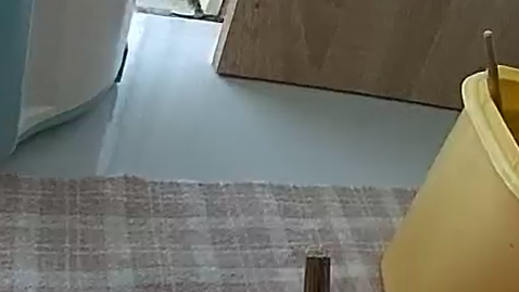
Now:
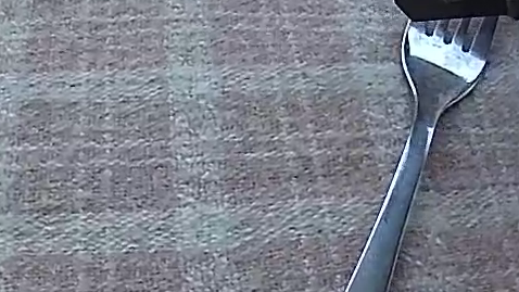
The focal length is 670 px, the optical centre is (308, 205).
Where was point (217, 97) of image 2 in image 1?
out of view
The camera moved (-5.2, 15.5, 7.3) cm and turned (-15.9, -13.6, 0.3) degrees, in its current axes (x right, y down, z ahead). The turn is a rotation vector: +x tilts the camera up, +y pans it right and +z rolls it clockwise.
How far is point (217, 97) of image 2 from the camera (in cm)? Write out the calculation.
In image 1: out of view, so can't triangulate
Estimated depth ≈ 16.3 cm
